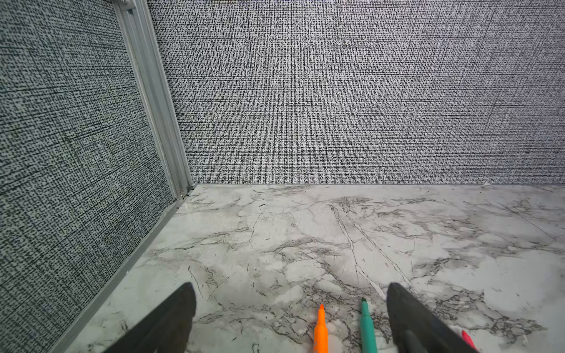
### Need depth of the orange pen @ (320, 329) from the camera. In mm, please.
219 millimetres.

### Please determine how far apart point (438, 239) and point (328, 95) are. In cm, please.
35.6 centimetres.

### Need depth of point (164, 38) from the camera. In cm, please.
41.8 centimetres.

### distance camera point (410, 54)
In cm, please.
43.1 centimetres.

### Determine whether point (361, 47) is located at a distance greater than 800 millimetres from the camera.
No.

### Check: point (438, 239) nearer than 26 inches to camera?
Yes.

